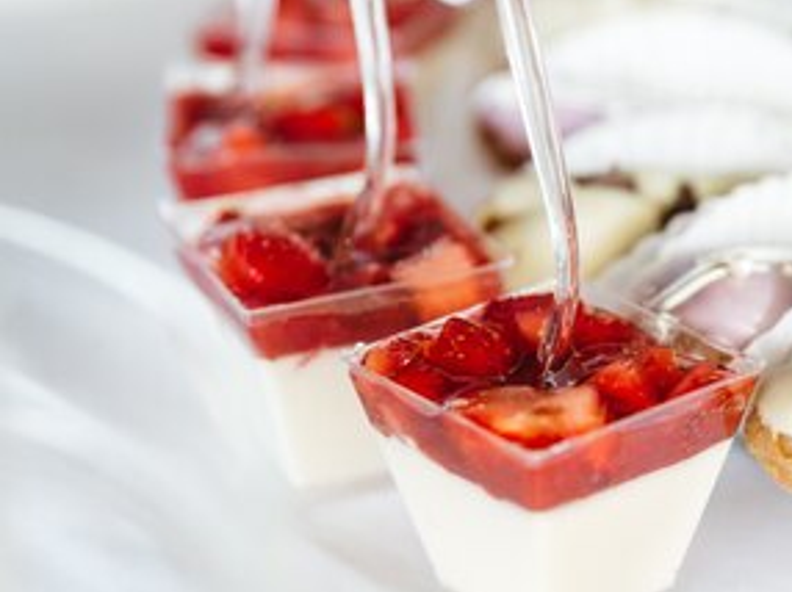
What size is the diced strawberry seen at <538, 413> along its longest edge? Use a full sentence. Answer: Tip to tip, the diced strawberry seen at <538, 413> measures about 0.023 m.
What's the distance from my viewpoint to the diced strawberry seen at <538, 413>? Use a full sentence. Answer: From the lens, the diced strawberry seen at <538, 413> is about 0.555 m away.
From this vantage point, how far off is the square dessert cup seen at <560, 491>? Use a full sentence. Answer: Along the camera's viewing axis, the square dessert cup seen at <560, 491> is 0.556 m out.
